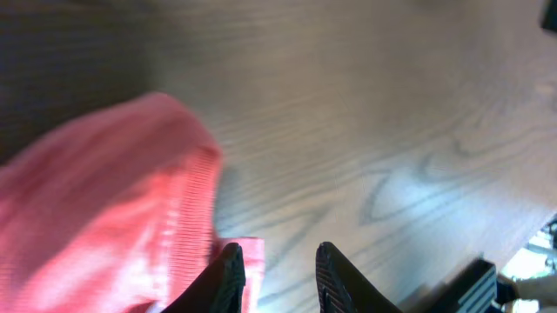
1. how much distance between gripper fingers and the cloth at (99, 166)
0.075m.
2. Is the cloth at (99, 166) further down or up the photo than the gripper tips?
Up.
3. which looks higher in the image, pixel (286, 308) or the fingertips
The fingertips.
